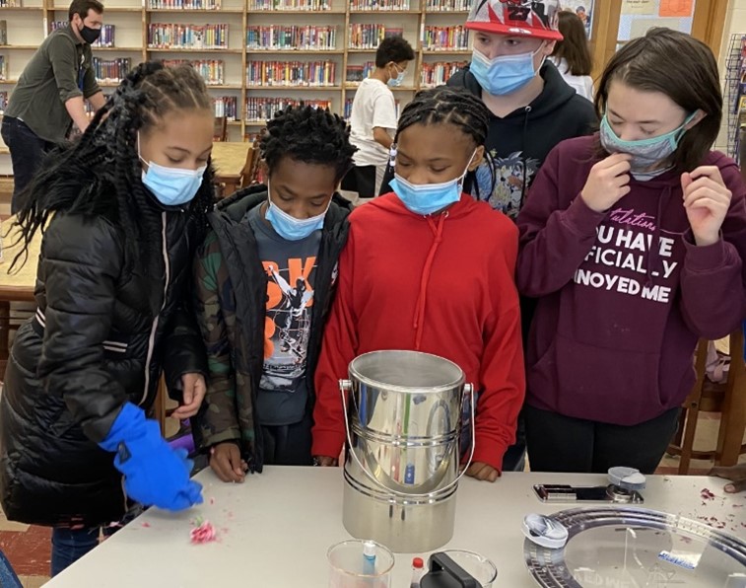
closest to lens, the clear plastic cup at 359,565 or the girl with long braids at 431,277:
the clear plastic cup
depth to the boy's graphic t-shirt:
6.5 ft
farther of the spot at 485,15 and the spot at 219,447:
the spot at 485,15
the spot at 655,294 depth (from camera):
6.4 ft
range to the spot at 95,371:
5.7 ft
